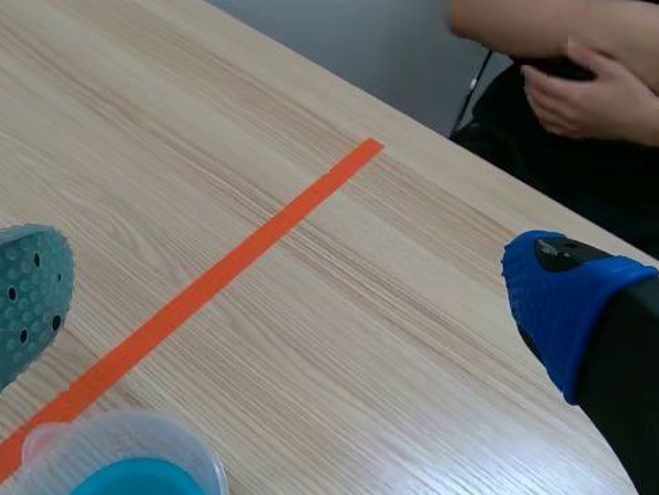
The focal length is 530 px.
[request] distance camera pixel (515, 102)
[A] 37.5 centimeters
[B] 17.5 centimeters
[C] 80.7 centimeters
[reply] [C] 80.7 centimeters
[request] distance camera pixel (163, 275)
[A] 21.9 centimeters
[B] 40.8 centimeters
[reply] [B] 40.8 centimeters
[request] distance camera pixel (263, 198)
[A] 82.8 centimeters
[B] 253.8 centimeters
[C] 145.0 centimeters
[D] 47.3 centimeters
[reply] [D] 47.3 centimeters
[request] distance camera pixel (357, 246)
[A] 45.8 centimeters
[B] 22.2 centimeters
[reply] [A] 45.8 centimeters
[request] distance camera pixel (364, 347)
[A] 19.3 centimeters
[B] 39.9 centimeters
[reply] [B] 39.9 centimeters
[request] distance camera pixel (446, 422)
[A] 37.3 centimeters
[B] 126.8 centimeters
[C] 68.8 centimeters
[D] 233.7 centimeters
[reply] [A] 37.3 centimeters
